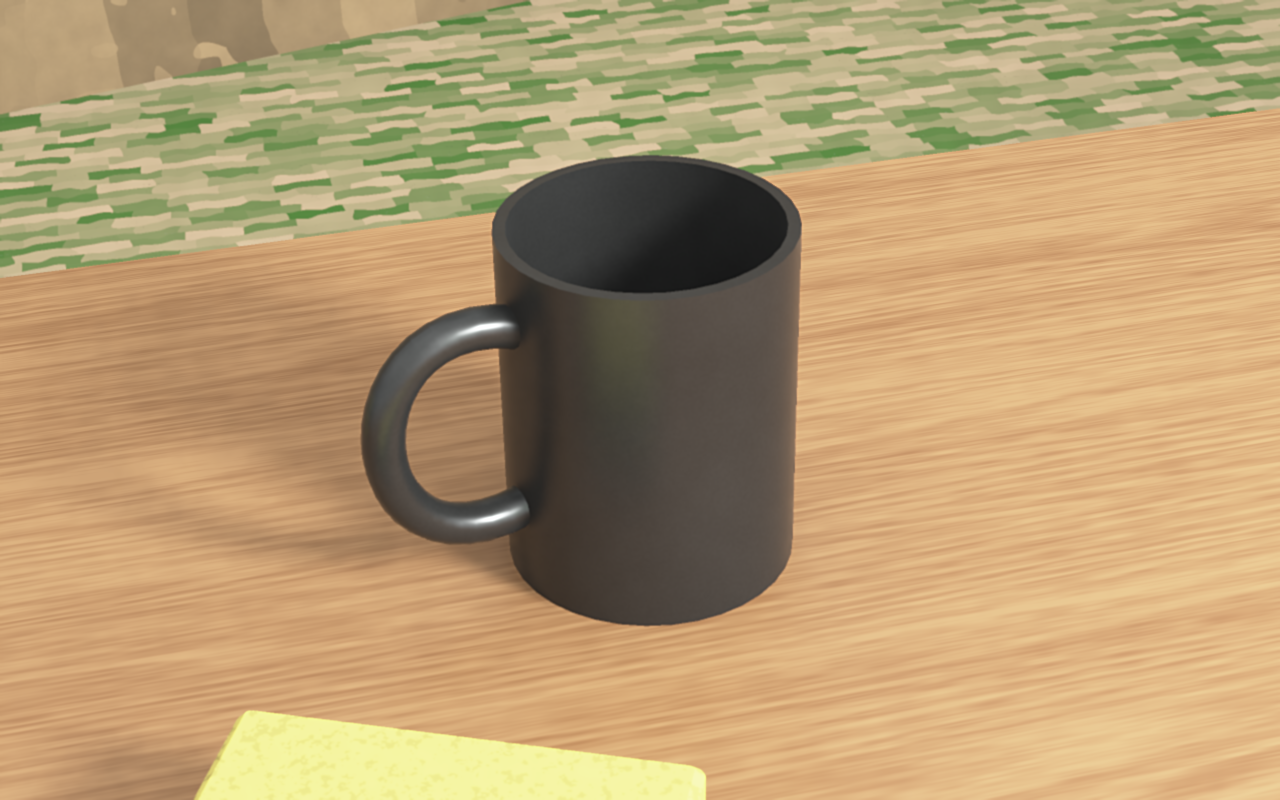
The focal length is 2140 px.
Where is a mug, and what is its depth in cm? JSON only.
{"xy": [624, 390], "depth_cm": 46.2}
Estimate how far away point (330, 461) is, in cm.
55.6
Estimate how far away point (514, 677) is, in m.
0.481
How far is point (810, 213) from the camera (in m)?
0.668
